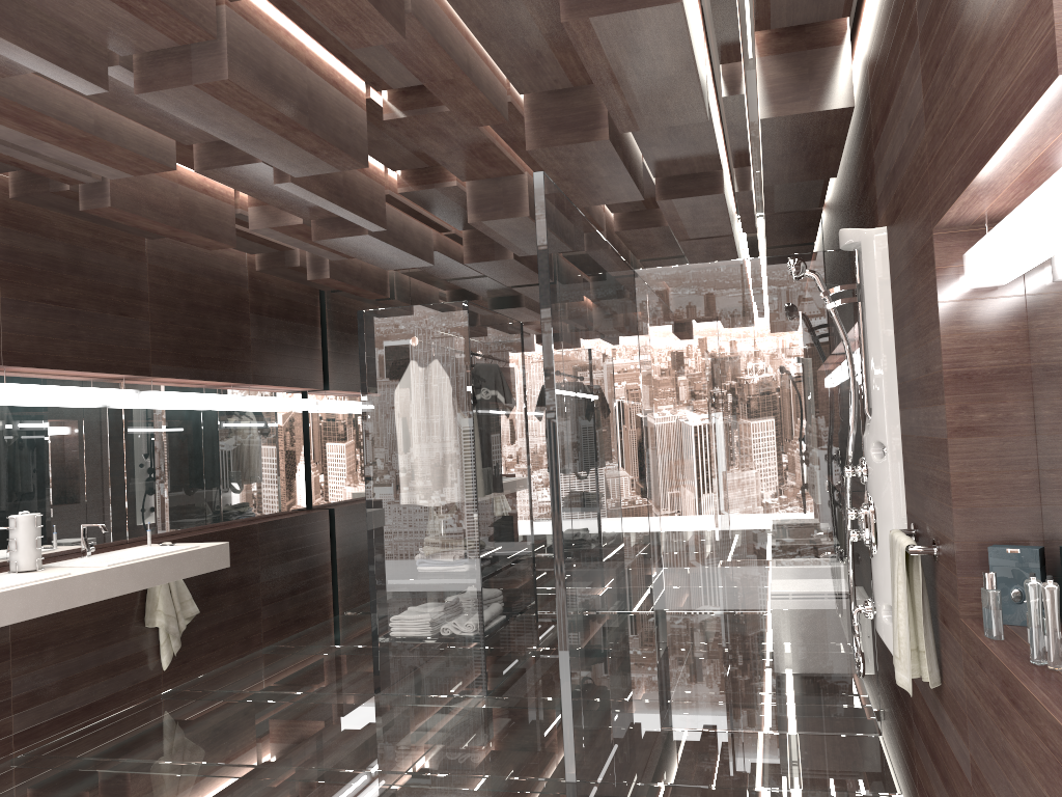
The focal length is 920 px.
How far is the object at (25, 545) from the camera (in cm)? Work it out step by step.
Edges: (24, 511), (25, 572)
Real span ≈ 27.0 cm
Span in the image = √((25 − 24)² + (572 − 511)²) = 61 px
Distance from the camera = focal length × real span ÷ span in the image = 920 × 27.0 ÷ 61 = 407.2 cm
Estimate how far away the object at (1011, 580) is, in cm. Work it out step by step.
Edges: (1017, 545), (1017, 626)
Real span ≈ 18.2 cm
Span in the image = 626 − 545 = 81 px
Distance from the camera = focal length × real span ÷ span in the image = 920 × 18.2 ÷ 81 = 206.7 cm
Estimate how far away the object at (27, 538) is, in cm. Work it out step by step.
Edges: (24, 511), (25, 571)
Real span ≈ 26.9 cm
Span in the image = √((25 − 24)² + (571 − 511)²) = 60 px
Distance from the camera = focal length × real span ÷ span in the image = 920 × 26.9 ÷ 60 = 412.5 cm
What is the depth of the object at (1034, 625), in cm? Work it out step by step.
Edges: (1032, 575), (1039, 665)
Real span ≈ 17.0 cm
Span in the image = √((1039 − 1032)² + (665 − 575)²) = 90 px
Distance from the camera = focal length × real span ÷ span in the image = 920 × 17.0 ÷ 90 = 173.8 cm
